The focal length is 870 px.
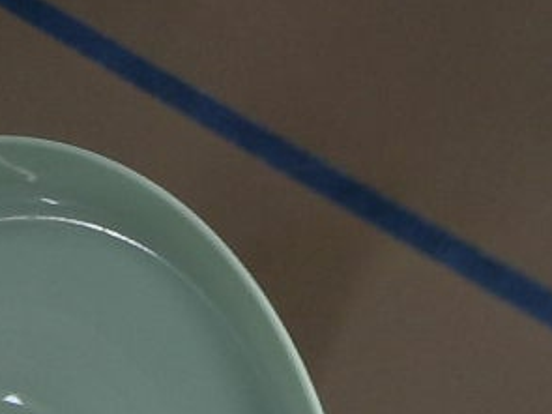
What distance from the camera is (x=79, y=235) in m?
0.22

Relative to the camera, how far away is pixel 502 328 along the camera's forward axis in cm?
24.2

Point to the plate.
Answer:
[4, 396]

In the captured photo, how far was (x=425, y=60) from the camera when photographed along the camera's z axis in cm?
25.3

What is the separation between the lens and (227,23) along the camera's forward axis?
27.1cm

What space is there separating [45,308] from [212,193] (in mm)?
71

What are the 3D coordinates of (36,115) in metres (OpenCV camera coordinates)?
(-0.079, -0.030, 0.286)

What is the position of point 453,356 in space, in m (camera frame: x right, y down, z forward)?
(0.049, 0.041, 0.245)

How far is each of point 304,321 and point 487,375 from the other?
52 mm

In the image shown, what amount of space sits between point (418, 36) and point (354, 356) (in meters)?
0.09

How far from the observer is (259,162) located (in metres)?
0.26

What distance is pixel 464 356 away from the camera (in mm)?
244

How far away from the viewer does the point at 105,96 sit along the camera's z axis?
28.0cm

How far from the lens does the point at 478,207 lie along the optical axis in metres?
0.25

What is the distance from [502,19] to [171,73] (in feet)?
0.34
